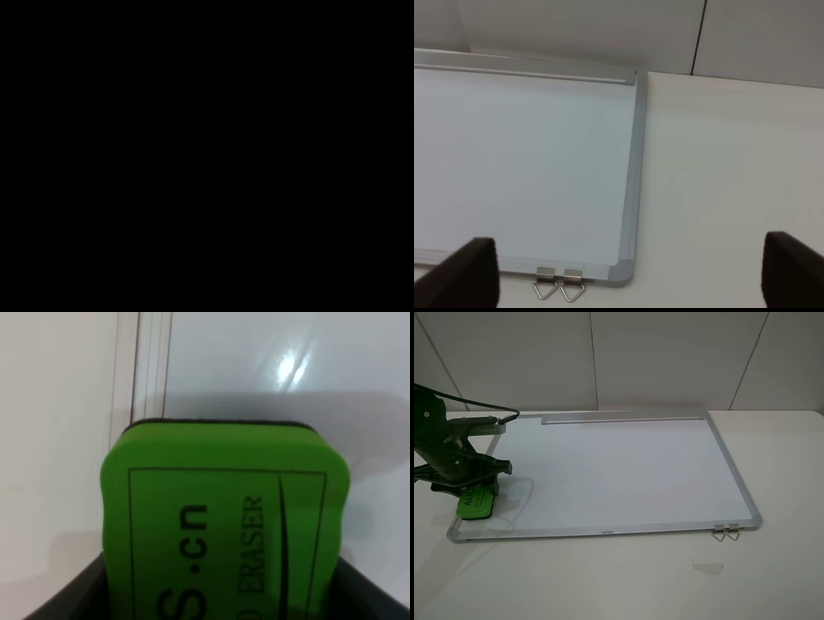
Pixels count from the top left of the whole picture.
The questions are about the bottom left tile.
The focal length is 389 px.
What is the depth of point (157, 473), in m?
0.087
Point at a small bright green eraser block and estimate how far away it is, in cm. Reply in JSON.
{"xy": [223, 524], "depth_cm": 9.0}
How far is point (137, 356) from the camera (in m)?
0.136
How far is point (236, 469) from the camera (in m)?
0.087
